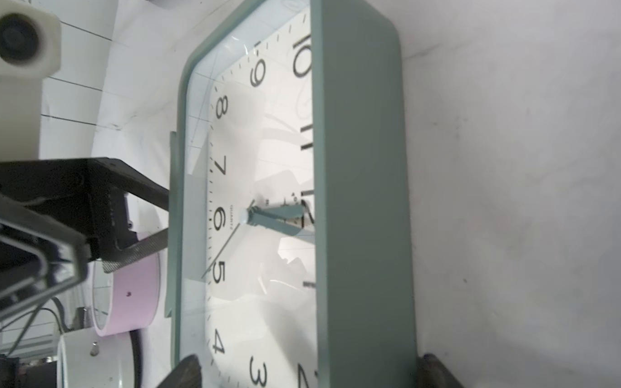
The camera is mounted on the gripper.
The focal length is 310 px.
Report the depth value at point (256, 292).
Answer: 11.6 cm.
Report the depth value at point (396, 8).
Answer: 11.5 cm.
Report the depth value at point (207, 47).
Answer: 13.5 cm.
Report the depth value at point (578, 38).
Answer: 7.7 cm.
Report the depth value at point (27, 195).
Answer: 15.4 cm.
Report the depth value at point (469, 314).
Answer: 8.9 cm.
